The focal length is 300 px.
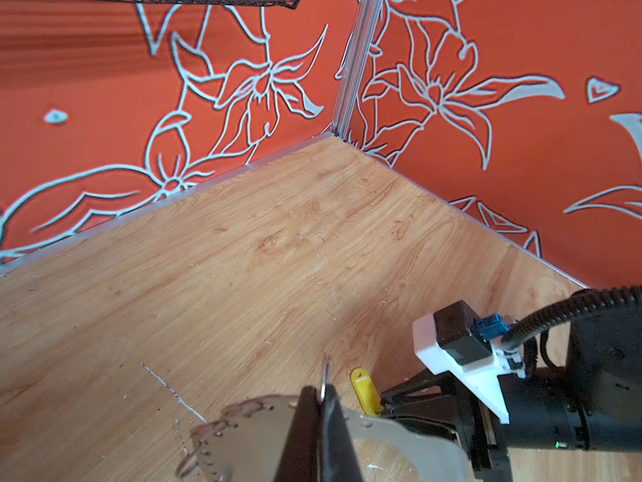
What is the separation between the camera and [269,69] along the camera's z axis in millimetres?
515

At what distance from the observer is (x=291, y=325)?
365 millimetres

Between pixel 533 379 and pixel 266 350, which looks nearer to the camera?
pixel 533 379

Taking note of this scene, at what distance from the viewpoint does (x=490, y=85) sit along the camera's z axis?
1.844 ft

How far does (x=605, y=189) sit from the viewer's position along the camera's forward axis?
1.735 feet

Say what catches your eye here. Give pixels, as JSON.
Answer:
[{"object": "keyring", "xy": [365, 392]}]

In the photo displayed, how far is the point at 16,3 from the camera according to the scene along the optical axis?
0.834ft

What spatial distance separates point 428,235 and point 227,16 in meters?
0.455

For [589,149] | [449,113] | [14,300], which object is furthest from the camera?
[449,113]

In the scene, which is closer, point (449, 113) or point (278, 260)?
point (278, 260)

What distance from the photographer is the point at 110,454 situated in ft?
0.823

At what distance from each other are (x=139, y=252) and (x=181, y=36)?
267 mm

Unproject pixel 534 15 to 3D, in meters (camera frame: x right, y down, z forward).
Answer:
(0.353, -0.349, 0.484)

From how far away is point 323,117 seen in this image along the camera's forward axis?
72.8 cm

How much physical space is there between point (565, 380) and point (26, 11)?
0.550 meters

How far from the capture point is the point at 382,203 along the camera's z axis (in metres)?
0.581

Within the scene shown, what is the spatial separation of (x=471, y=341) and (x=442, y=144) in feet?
1.817

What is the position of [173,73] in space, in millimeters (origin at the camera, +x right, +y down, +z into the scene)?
(-200, -212, 392)
